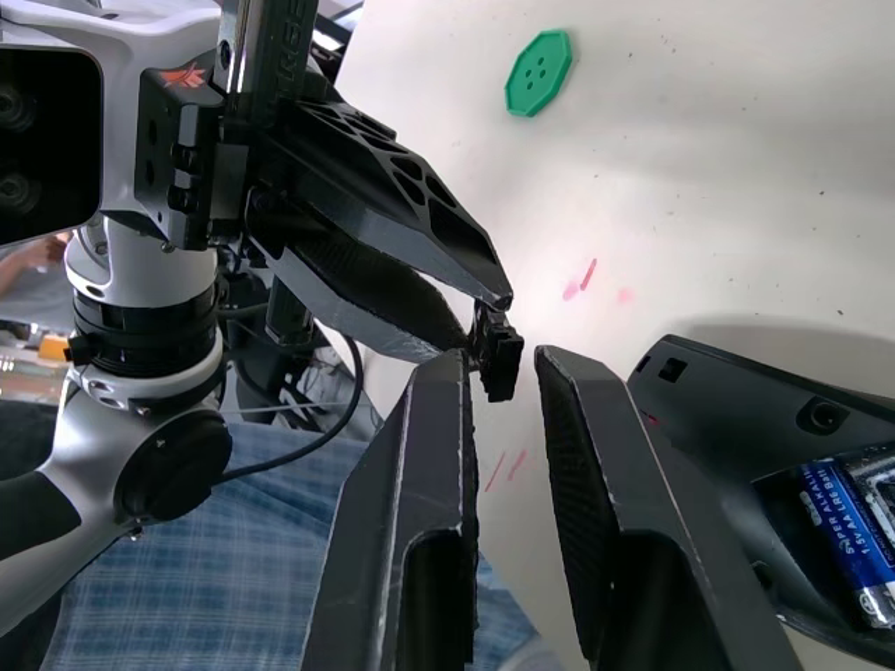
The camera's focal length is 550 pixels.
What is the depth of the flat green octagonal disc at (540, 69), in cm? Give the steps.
Physical size: about 4.7 cm
Edge pixels: (517, 115), (561, 29)
Apparent size = sqrt((561 - 517)^2 + (115 - 29)^2) = 97 px
Distance = focal length * physical size / apparent size = 550 * 4.7 / 97 = 26.6 cm
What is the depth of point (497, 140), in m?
0.31
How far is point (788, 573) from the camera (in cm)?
12.9
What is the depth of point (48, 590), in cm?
26.5
